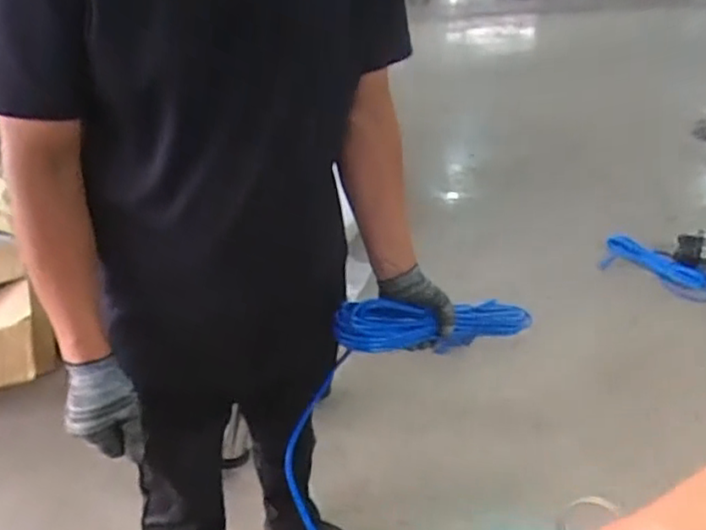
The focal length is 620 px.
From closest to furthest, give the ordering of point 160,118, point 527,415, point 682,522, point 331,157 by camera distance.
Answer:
point 682,522
point 160,118
point 331,157
point 527,415

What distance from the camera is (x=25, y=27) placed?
558 mm

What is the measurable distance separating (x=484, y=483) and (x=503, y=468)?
0.207 feet

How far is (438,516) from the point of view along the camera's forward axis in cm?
149.5

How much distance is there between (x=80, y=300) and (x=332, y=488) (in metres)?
0.912

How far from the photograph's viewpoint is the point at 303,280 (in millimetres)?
966

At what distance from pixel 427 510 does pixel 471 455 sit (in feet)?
0.581

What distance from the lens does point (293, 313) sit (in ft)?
3.207

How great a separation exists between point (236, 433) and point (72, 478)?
40.9 centimetres

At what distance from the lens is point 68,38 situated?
564 millimetres

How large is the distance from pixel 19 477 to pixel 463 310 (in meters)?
1.210

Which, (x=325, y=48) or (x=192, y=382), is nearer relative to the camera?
(x=325, y=48)

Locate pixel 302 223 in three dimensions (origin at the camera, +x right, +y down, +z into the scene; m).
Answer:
(-0.074, -0.060, 0.914)

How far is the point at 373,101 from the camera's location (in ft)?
2.646

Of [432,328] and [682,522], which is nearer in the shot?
[682,522]

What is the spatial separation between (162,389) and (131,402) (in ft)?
0.575

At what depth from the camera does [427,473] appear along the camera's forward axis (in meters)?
1.544

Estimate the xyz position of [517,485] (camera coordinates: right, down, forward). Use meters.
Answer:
(0.409, 0.548, 1.553)

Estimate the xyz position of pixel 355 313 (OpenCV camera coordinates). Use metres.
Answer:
(0.004, 0.066, 0.847)

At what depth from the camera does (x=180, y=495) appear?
3.092ft

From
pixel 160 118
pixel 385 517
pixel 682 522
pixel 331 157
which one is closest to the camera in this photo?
pixel 682 522

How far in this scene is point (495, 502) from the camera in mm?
1527

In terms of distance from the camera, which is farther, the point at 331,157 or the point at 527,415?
the point at 527,415
